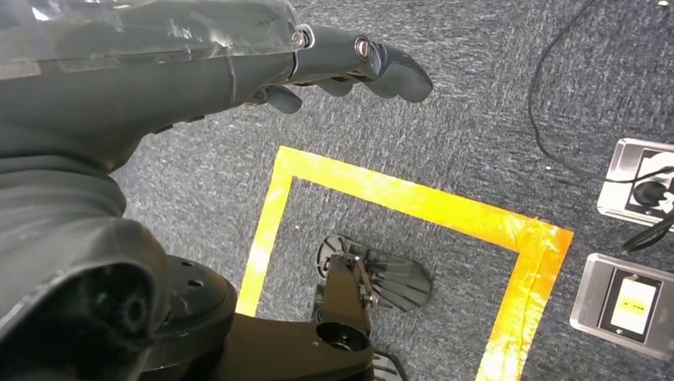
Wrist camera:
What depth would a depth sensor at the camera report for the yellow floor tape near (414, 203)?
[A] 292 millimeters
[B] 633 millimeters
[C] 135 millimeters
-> [B] 633 millimeters
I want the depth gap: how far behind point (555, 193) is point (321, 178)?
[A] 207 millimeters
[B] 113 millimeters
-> [A] 207 millimeters
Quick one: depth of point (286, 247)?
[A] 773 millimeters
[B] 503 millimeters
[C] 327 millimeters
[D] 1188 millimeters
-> [A] 773 millimeters
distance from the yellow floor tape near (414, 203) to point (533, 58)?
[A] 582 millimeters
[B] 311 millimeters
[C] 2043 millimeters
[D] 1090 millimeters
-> [B] 311 millimeters
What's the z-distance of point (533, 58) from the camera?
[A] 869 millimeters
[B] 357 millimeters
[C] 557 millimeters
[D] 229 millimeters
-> [C] 557 millimeters
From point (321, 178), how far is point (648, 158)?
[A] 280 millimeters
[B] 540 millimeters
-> [B] 540 millimeters
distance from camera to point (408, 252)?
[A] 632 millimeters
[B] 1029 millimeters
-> [A] 632 millimeters
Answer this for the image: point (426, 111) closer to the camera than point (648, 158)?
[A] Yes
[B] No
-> [B] No
